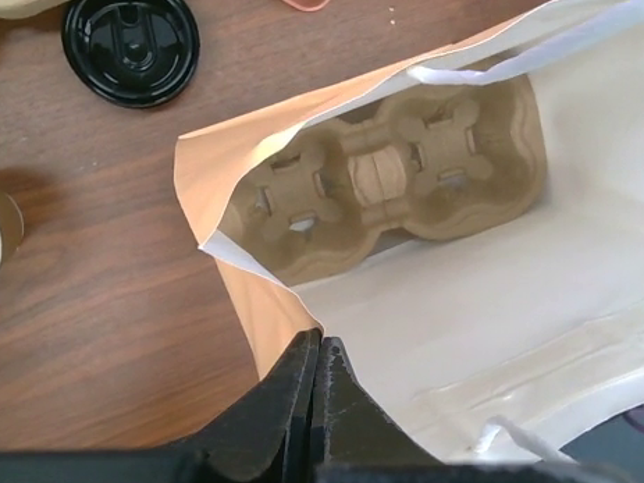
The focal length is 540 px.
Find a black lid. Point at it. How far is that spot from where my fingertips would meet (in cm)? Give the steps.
Where the fingertips would meet: pixel (319, 342), depth ≈ 14.8 cm
Black lid: pixel (128, 31), depth ≈ 38.2 cm
Forward = object depth − fingertip depth = 38.2 − 14.8 = 23.4 cm
Right of the fingertips ≈ -14.9 cm
Down from the fingertips ≈ -18.1 cm
Straight-line distance = √(forward² + right² + down²) = √(23.4² + (-14.9)² + (-18.1)²) = 33.1 cm
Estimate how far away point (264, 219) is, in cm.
36.6
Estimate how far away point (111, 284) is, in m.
0.43
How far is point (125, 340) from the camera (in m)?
0.44
